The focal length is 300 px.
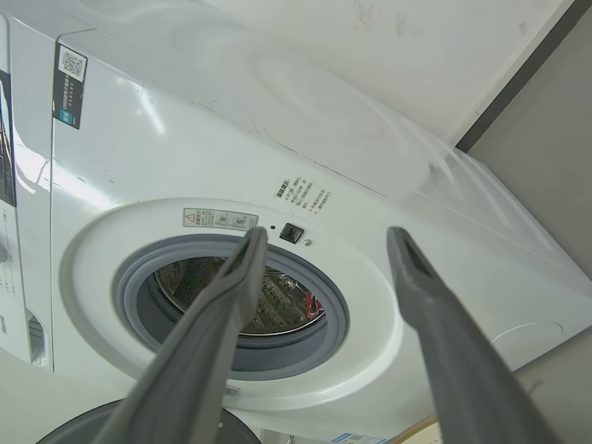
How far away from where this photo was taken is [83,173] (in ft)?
1.007

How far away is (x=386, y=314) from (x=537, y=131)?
1.954 feet

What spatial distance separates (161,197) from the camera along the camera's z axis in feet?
1.032

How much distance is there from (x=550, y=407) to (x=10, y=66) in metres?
0.769

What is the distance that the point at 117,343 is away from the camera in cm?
52.5

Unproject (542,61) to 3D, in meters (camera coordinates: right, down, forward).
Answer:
(0.623, -0.408, 0.694)

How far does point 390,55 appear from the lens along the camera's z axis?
2.440 ft

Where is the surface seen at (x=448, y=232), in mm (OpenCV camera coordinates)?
(163, 11, 313)

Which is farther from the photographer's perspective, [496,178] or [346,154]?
[496,178]

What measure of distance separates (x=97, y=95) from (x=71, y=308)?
13.47 inches

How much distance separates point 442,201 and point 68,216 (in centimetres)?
42.9

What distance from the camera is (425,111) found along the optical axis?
817 mm

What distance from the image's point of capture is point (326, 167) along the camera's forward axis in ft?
0.928

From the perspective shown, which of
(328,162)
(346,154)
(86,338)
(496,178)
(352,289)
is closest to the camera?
(328,162)

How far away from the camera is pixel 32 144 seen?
11.62 inches

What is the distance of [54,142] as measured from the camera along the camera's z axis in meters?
0.291

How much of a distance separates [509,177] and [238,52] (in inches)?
26.02

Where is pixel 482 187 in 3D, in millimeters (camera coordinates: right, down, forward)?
(362, -68, 560)

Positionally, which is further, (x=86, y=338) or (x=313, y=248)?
(x=86, y=338)

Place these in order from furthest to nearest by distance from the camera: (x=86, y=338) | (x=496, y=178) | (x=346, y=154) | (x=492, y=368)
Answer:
(x=496, y=178) > (x=86, y=338) > (x=346, y=154) > (x=492, y=368)

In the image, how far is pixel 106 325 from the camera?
0.496 metres

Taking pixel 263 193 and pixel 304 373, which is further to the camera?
pixel 304 373

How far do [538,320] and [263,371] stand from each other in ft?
1.475
